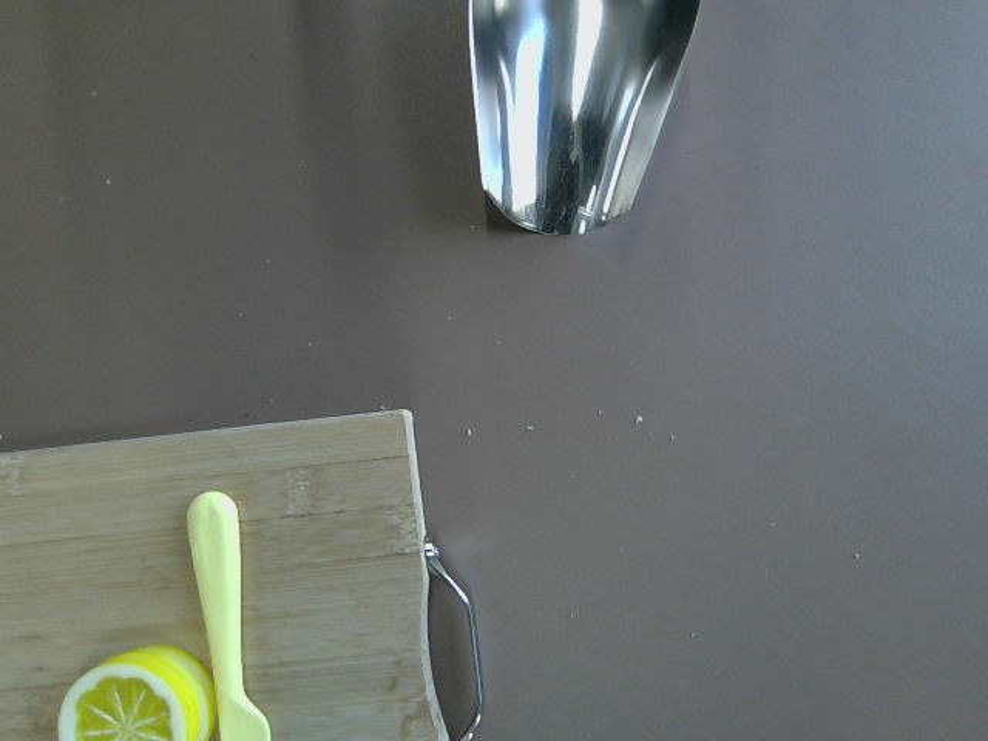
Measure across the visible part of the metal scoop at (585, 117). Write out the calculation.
True size ≈ 8.4 cm
Opposite edges: (474, 117), (664, 117)
Size in the image = 664 − 474 = 190 px
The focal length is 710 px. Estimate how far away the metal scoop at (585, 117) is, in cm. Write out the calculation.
Distance = focal length × true size ÷ size in the image = 710 × 8.4 ÷ 190 = 31.4 cm
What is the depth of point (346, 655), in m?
0.328
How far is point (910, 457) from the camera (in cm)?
33.9
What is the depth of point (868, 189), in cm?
33.7
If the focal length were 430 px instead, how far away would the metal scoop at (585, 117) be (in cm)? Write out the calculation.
Distance = focal length × true size ÷ size in the image = 430 × 8.4 ÷ 190 = 19.0 cm
